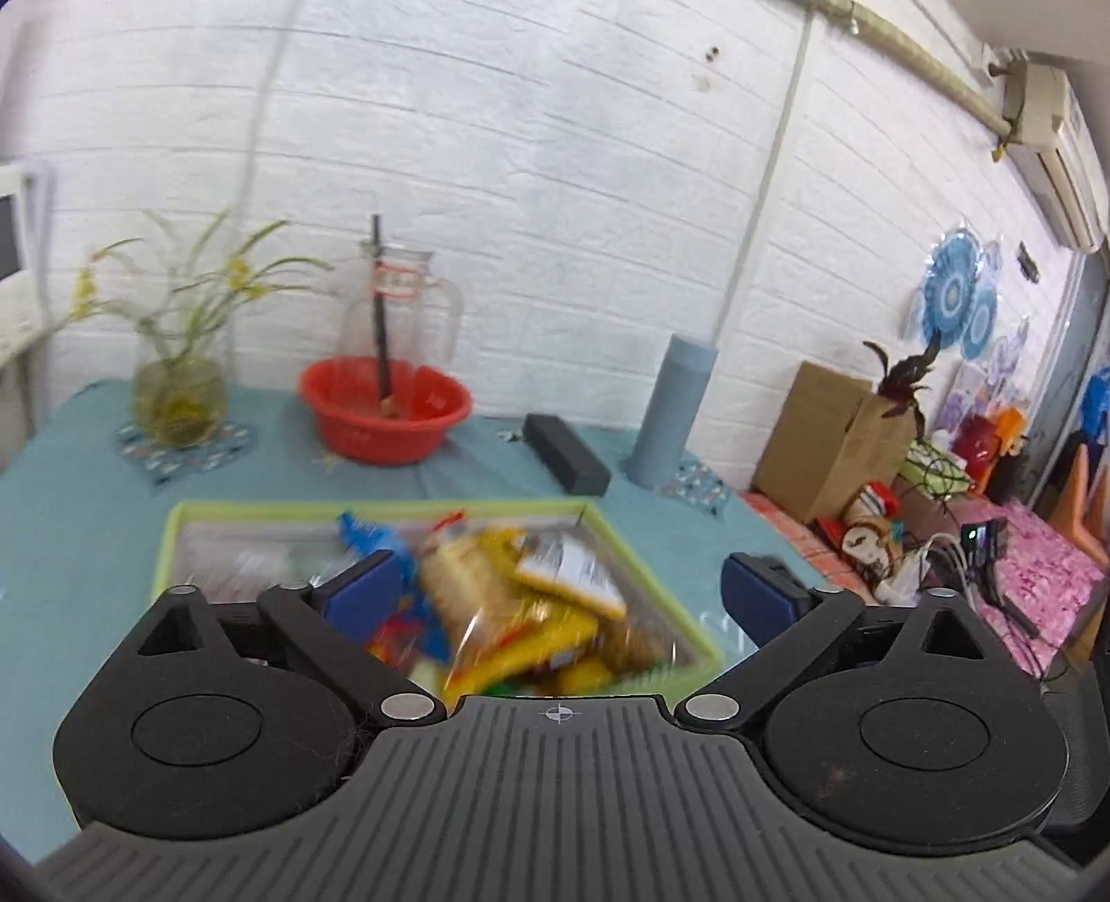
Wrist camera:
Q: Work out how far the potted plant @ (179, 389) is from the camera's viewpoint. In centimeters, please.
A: About 40.6cm from the camera.
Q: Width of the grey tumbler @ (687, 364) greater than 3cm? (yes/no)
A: Yes.
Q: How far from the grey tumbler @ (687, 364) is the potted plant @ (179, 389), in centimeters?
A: approx 55.5cm
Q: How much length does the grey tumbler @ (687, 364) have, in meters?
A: 0.190m end to end.
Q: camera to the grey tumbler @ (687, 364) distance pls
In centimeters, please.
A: Maybe 58.9cm.
